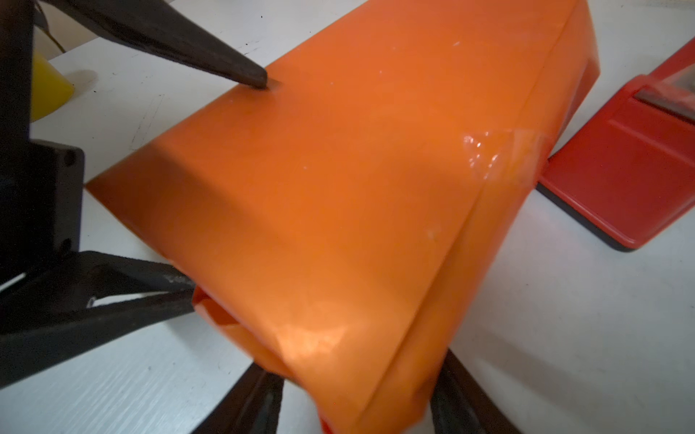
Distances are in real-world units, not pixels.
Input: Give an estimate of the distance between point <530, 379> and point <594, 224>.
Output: 0.087 meters.
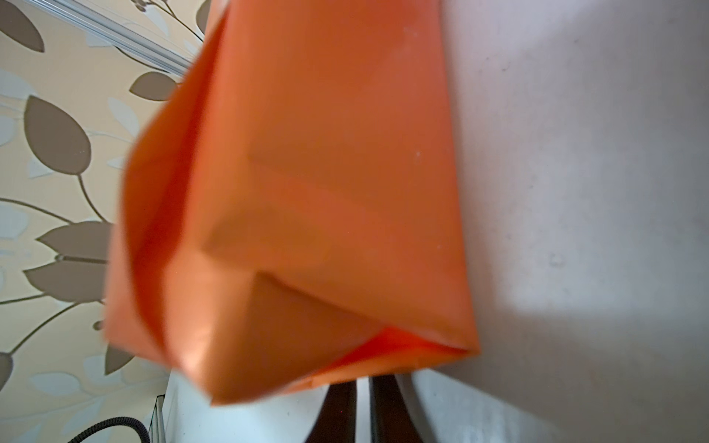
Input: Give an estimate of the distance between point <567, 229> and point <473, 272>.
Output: 0.027 meters.
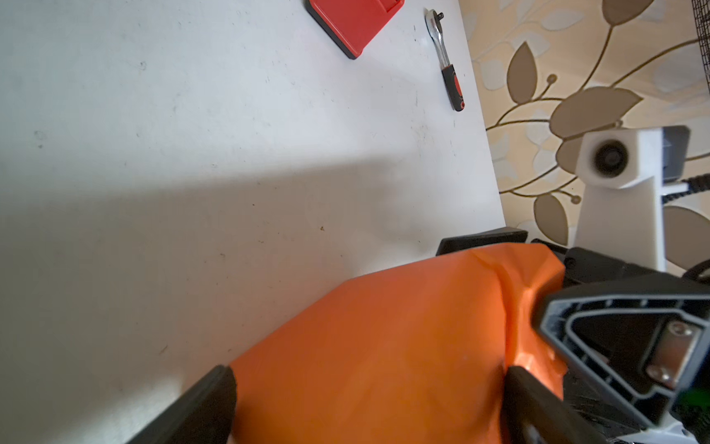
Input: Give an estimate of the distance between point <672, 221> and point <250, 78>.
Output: 0.712 meters.
